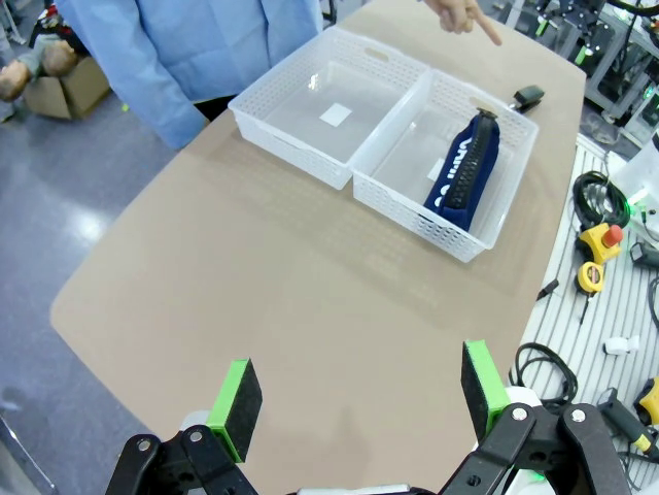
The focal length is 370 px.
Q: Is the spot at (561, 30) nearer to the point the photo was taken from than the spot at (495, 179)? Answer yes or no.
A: No
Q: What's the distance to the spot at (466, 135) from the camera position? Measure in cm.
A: Roughly 57.5 cm
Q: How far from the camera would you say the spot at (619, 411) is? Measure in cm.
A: Roughly 50.1 cm
